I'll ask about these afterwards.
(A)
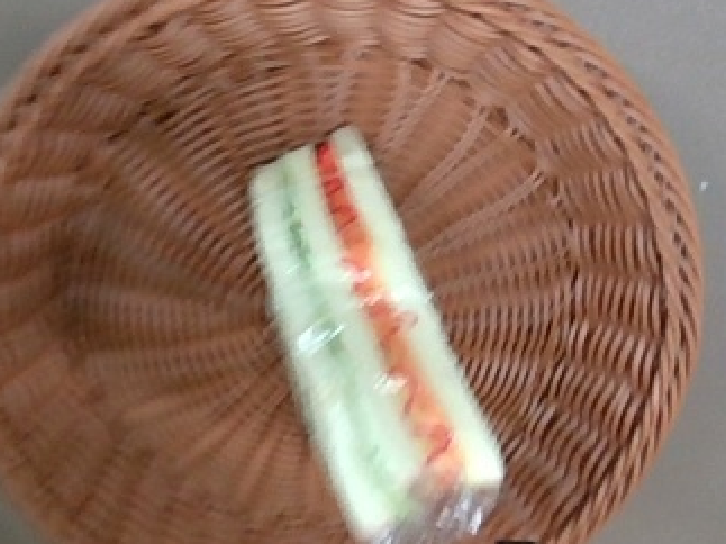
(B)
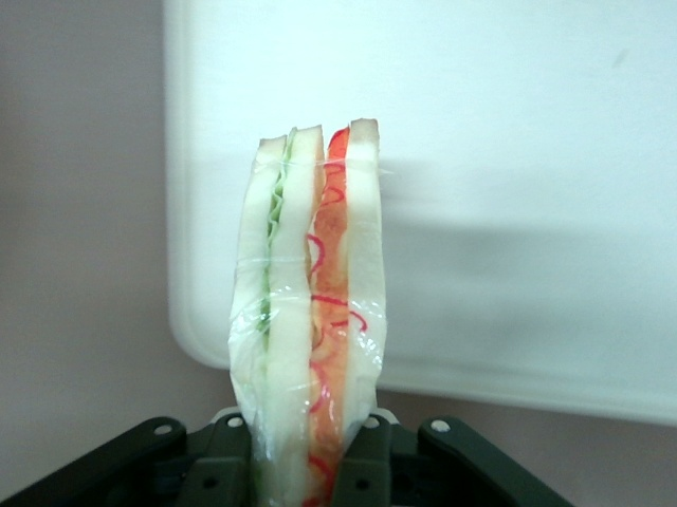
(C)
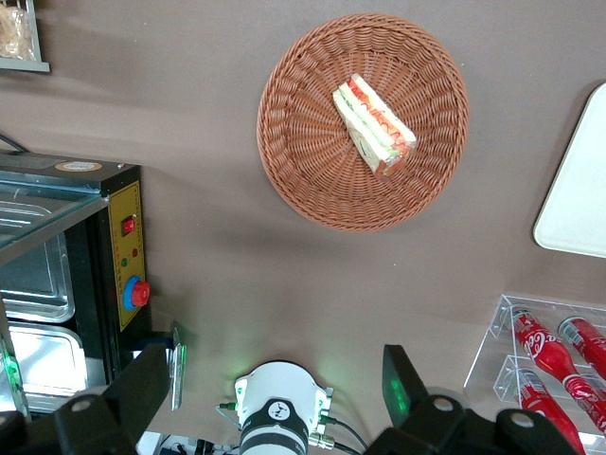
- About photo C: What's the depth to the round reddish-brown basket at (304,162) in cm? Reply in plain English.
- 57.1 cm, roughly.
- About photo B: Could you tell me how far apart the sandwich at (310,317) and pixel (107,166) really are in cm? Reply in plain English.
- 21.4 cm
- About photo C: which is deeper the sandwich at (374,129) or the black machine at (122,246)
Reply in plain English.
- That would be the black machine.
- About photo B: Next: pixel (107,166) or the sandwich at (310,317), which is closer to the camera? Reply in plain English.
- The sandwich at (310,317) is the nearer one.
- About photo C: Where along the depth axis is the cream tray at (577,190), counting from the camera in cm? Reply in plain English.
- 57.3 cm, roughly.
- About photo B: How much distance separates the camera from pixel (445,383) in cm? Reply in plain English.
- Estimated at 27.8 cm.
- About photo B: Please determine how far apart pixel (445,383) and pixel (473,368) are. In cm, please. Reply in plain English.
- Straight line: 2.1 cm.
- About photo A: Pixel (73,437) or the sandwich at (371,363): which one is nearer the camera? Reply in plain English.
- Going with the sandwich at (371,363).
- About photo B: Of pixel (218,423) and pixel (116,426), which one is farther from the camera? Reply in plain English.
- I think pixel (116,426).
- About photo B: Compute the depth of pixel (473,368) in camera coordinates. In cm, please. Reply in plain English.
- Depth: 27.3 cm.
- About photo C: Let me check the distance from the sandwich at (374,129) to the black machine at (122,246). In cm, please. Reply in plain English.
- approx 40.6 cm
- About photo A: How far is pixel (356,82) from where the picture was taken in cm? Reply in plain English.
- It's 34.3 cm away.
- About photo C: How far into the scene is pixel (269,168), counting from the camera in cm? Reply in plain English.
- I'd estimate 53.2 cm.
